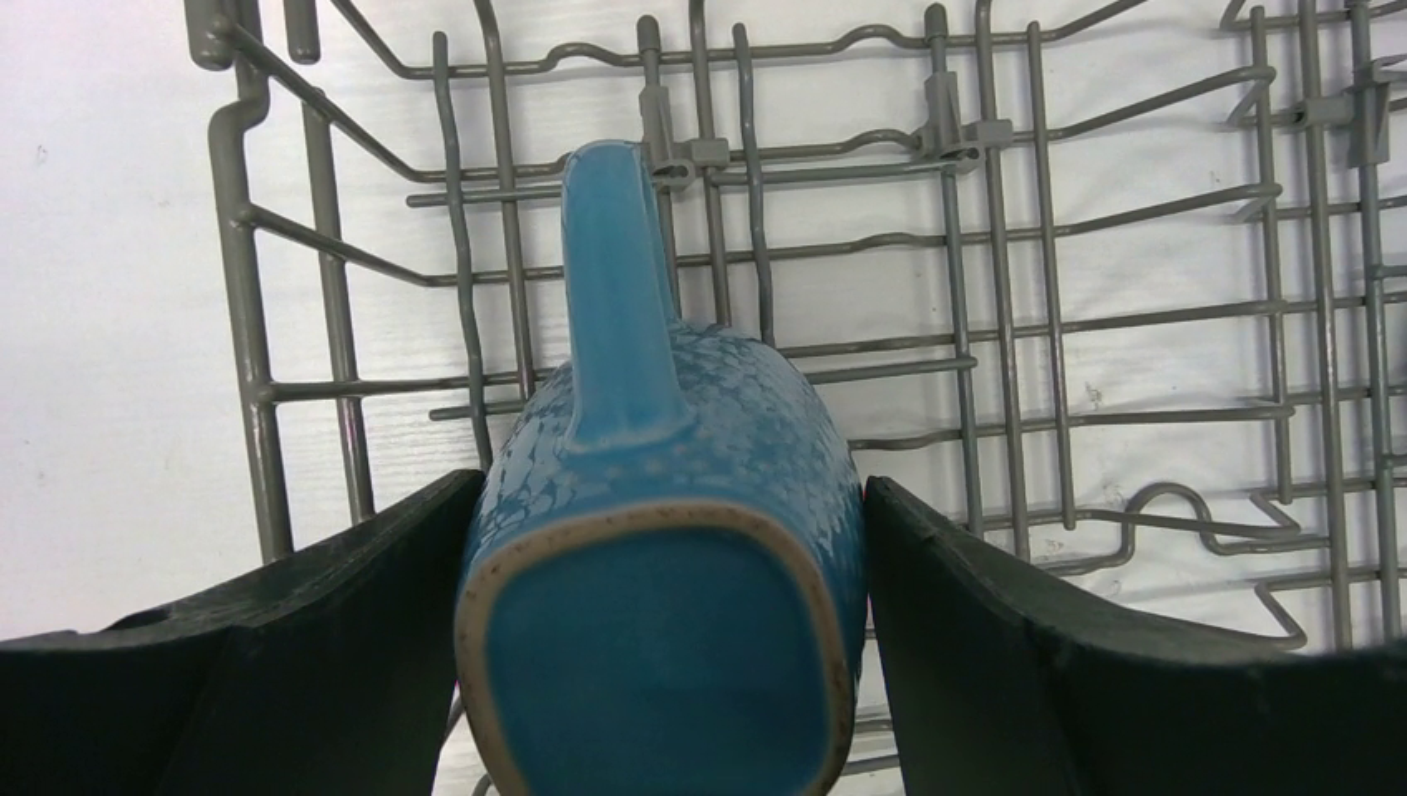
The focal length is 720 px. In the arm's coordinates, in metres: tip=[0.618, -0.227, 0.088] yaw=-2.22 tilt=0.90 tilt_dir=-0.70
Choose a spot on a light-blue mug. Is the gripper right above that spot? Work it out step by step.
Light-blue mug: pixel (661, 609)
Where the gripper would land: (674, 488)
Gap right in the picture ≈ -0.004 m
Gap up in the picture ≈ -0.010 m
Picture right, in the arm's axes = (cos(yaw), sin(yaw)) = (cos(-2.22), sin(-2.22)) = (-0.605, -0.797)
Picture up, in the arm's axes = (-sin(yaw), cos(yaw)) = (0.797, -0.605)
Move = gap right * picture right + gap up * picture up = -0.004 * (-0.605, -0.797) + (-0.010) * (0.797, -0.605) = (-0.006, 0.009) m
Target = tip + move = (0.618, -0.227) + (-0.006, 0.009) = (0.612, -0.218) m
Distance to move = sqrt((-0.006)^2 + 0.009^2) = 0.011 m
Lined up (within 0.02 m)? 0.011 < 0.02, so yes
